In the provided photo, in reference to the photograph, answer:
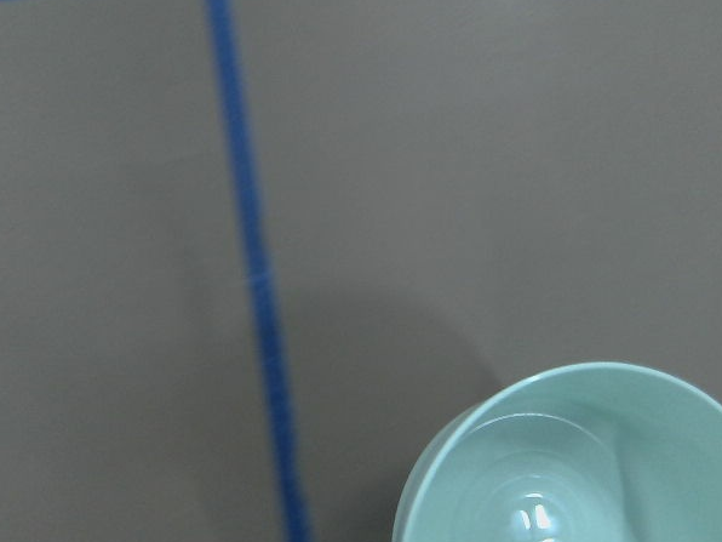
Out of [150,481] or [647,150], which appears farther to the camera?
[647,150]

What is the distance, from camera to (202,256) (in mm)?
233

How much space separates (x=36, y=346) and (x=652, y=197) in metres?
0.272

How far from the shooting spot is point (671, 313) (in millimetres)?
253

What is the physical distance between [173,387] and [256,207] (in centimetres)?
8.1

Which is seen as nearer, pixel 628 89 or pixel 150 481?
pixel 150 481

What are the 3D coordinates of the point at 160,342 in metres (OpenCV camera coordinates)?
(-0.082, 0.029, 0.229)

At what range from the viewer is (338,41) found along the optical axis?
24.6cm

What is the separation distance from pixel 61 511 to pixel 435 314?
171mm

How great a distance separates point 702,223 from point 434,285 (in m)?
0.128

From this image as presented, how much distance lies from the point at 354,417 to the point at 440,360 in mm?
44

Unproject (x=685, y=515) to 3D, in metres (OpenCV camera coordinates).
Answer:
(0.114, 0.086, 0.195)

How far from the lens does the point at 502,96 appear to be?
252mm

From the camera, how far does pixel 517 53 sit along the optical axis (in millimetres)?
254

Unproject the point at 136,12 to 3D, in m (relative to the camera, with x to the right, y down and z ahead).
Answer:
(-0.095, -0.109, 0.238)

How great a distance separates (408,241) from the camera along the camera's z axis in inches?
9.57

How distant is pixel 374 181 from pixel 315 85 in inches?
1.91

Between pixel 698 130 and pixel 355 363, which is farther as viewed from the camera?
pixel 698 130

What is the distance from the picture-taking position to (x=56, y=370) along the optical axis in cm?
22.4

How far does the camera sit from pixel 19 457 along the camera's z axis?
0.220 m

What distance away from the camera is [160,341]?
0.229 meters
